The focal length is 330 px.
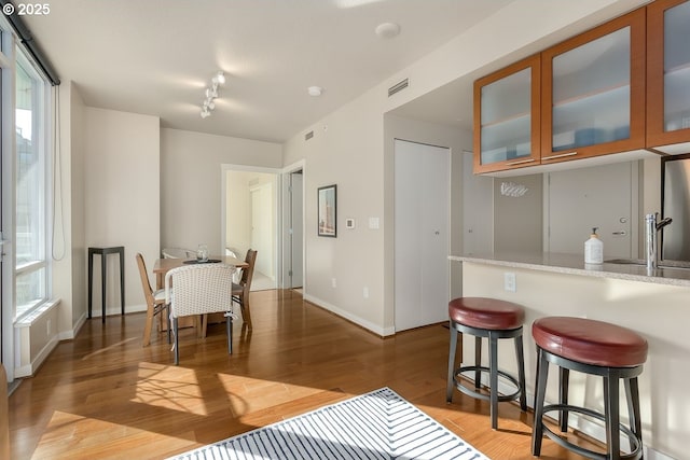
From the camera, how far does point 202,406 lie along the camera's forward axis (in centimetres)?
211

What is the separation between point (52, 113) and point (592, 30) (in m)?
4.48

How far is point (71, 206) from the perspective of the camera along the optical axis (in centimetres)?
336

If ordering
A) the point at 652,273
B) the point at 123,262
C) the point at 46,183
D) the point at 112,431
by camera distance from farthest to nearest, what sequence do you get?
the point at 123,262, the point at 46,183, the point at 112,431, the point at 652,273

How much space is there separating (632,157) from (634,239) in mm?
2473

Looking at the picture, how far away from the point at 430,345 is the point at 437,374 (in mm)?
647

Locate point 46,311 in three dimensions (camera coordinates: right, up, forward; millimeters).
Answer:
(-2646, -727, 2910)

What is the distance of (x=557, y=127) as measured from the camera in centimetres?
214

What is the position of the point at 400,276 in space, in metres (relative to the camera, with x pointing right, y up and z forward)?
(0.61, -0.51, 3.59)

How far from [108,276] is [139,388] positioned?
8.30ft

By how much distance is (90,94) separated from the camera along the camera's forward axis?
367cm

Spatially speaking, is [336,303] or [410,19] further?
[336,303]

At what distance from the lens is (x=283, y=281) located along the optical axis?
5.92 meters

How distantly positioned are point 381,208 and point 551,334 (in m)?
2.14

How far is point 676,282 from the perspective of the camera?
4.50ft

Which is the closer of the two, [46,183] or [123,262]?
[46,183]

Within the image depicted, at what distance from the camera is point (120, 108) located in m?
4.12

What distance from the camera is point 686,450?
4.83 feet

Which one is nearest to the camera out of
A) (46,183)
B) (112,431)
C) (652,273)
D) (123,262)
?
(652,273)

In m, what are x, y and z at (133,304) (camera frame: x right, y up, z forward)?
(-2.83, -1.00, 4.39)

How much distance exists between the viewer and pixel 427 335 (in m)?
3.50

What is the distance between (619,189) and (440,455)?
3.98 meters

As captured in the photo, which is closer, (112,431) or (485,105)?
(112,431)
